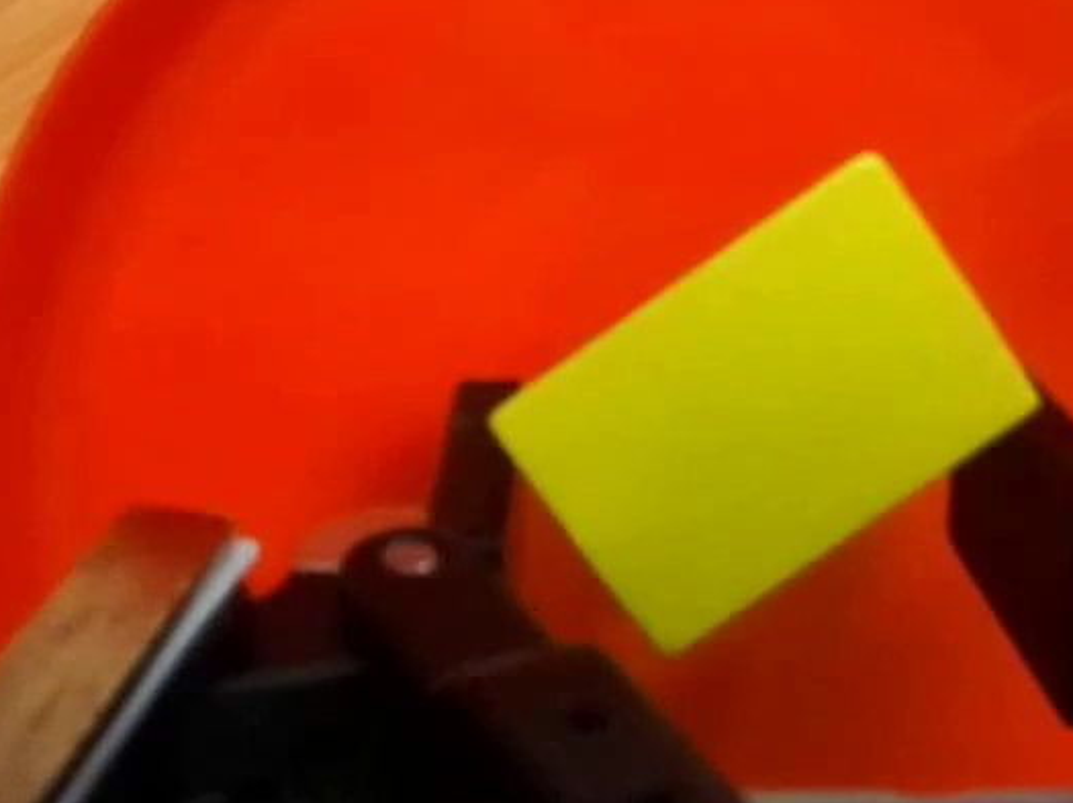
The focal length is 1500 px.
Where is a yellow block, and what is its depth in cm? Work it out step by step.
Location: (804, 379)
Edge pixels: (573, 539), (959, 274)
Span in pixels = sqrt((959 - 573)^2 + (539 - 274)^2) = 468 px
True span ≈ 4.7 cm
Depth = focal length * true span / span in pixels = 1500 * 4.7 / 468 = 15.1 cm
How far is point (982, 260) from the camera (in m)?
0.193
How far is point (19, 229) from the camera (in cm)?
16.6
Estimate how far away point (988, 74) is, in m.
0.189
